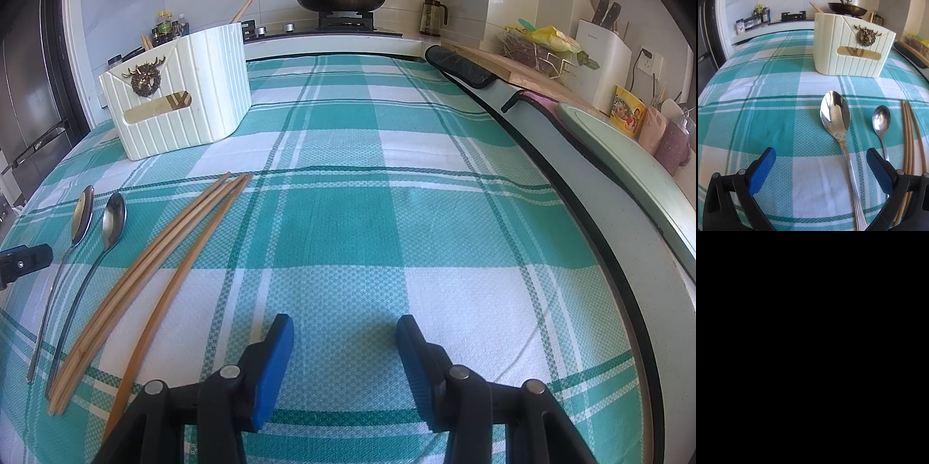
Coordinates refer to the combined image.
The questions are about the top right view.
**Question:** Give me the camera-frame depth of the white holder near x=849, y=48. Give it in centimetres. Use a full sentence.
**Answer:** The range from the camera to the white holder near x=849, y=48 is 16.3 cm.

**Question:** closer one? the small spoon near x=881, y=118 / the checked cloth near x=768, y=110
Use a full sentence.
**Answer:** Of the small spoon near x=881, y=118 and the checked cloth near x=768, y=110, the lower depth value goes to the small spoon.

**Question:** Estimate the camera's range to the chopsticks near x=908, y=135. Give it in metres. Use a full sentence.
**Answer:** The chopsticks near x=908, y=135 has a depth from the camera of 0.133 m.

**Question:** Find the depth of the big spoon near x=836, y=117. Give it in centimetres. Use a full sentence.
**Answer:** The distance between the lens and the big spoon near x=836, y=117 is 13.8 cm.

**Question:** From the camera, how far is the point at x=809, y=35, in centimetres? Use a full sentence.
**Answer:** In camera coordinates, the point at x=809, y=35 has a depth of 41.6 cm.

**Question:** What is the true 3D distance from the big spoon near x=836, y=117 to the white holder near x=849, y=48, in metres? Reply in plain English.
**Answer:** Straight-line distance, the big spoon near x=836, y=117 to the white holder near x=849, y=48: 0.131 m.

